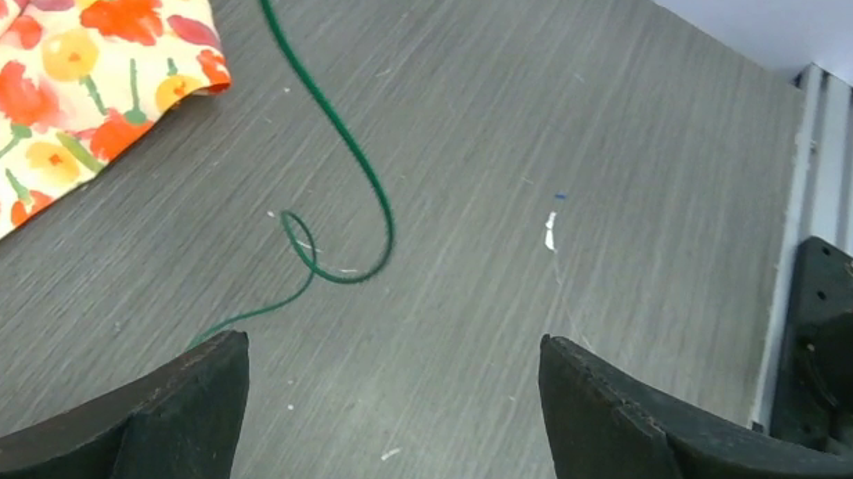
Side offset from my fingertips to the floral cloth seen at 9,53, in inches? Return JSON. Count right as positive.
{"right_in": -7.6}

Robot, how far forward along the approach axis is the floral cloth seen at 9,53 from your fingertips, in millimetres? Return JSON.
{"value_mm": 194}

